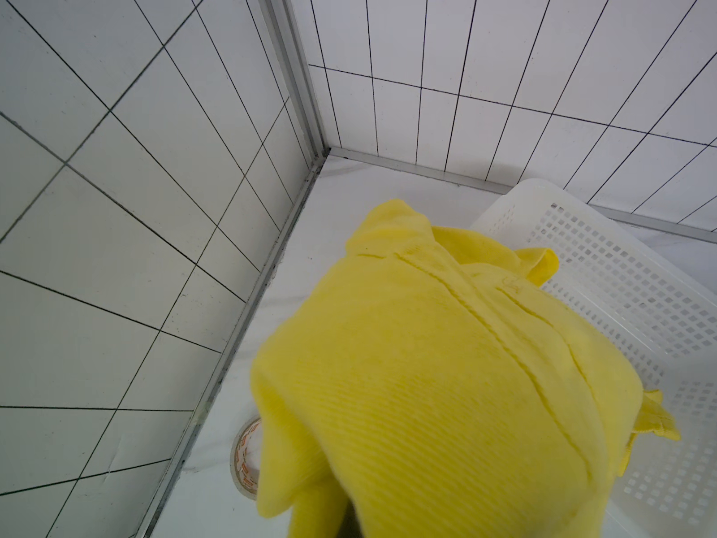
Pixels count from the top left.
The point at (223,467) and the point at (594,155): distance, in m? No need to be exact.

0.66

Which is closest to the camera between the point at (122,467) and the point at (284,175)?

point at (122,467)

For this photo, is the point at (594,155) or the point at (692,358) closer to the camera?

point at (692,358)

Given 0.2 m, is the point at (490,50) nearer the camera than that?

no

At what distance from the camera does the point at (560,112) appear, in m? No need to be exact.

0.40

How far off is the point at (223,467) from whoever took this picture, in m? No need to be exact.

0.39

How much is the distance from the point at (284,175) to the point at (122,467), in m? No need to be exact.

0.42

